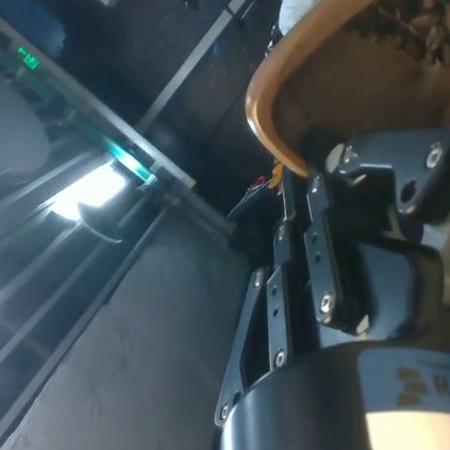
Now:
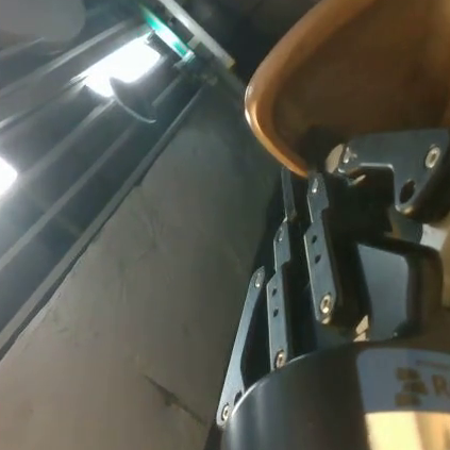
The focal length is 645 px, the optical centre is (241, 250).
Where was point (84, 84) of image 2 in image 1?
[51, 210]
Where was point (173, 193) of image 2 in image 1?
[142, 309]
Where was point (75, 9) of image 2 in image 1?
[40, 141]
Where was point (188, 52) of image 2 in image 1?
[151, 176]
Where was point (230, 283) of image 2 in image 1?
[203, 396]
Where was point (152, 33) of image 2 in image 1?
[115, 160]
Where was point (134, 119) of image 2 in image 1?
[101, 240]
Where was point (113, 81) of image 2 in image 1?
[79, 205]
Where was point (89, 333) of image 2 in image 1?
out of view
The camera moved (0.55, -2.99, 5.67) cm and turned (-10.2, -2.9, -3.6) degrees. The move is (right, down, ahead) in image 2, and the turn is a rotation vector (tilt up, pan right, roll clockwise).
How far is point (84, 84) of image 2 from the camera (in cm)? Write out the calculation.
Match in image 1: (51, 210)
Lens distortion: small
Corrected for the turn = (51, 210) rotated by (10.2, 2.9, 3.6) degrees = (88, 82)
Disparity in x = 88 − 84 = 4 px, too small to triangulate
Depth by eye ≈ 351.1 cm
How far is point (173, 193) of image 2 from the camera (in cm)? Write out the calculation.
Match in image 1: (142, 309)
Lens distortion: small
Corrected for the turn = (142, 309) rotated by (10.2, 2.9, 3.6) degrees = (175, 189)
Disparity in y = 189 − 193 = -4 px, too small to triangulate
Depth by eye ≈ 340.7 cm
